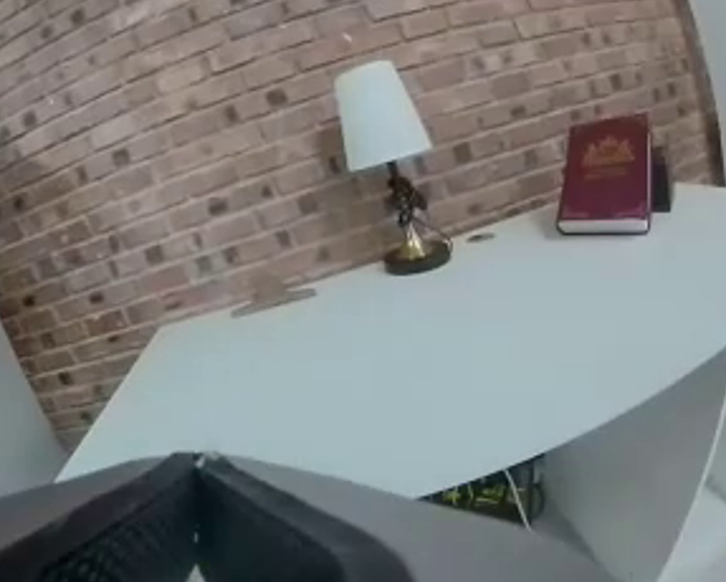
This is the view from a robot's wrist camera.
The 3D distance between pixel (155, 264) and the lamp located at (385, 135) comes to 54.7 cm.
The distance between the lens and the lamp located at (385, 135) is 65.2 cm.
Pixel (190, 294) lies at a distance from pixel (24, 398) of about 49.5 cm.
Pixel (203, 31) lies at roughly 65.5 cm from the camera.
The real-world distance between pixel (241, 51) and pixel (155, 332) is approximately 66.7 cm.
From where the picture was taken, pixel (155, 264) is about 75.6 cm away.
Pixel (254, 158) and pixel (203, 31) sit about 29.8 cm from each other.
